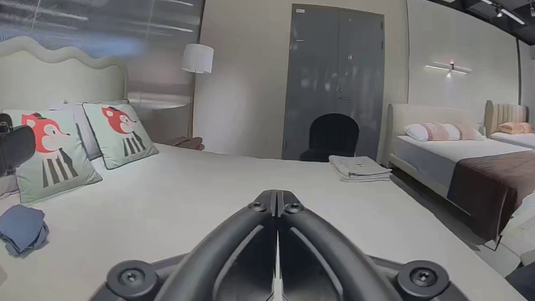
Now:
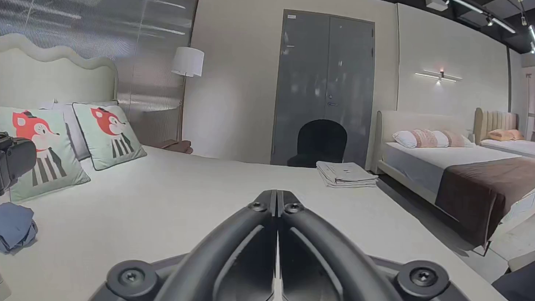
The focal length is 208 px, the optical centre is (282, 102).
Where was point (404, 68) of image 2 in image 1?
[414, 61]
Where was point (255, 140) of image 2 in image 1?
[266, 135]
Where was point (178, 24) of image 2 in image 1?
[186, 21]
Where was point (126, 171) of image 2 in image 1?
[138, 169]
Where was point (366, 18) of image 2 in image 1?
[375, 11]
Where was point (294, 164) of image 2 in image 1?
[307, 159]
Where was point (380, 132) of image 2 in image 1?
[392, 126]
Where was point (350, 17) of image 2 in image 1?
[358, 10]
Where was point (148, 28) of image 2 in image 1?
[156, 26]
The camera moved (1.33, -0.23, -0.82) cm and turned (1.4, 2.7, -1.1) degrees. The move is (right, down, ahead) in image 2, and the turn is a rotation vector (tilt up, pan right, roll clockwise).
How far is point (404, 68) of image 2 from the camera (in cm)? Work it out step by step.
Same point in image 1: (414, 61)
Lens distortion: too large to triangulate
Estimated depth ≈ 294.2 cm
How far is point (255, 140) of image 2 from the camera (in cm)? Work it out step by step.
Same point in image 1: (266, 135)
Lens distortion: small
With the camera's turn undone = (266, 135) rotated by (-1.4, -2.7, 1.1) degrees = (255, 140)
Parallax in x = 255 − 255 = 0 px, too small to triangulate
Estimated depth ≈ 292.2 cm
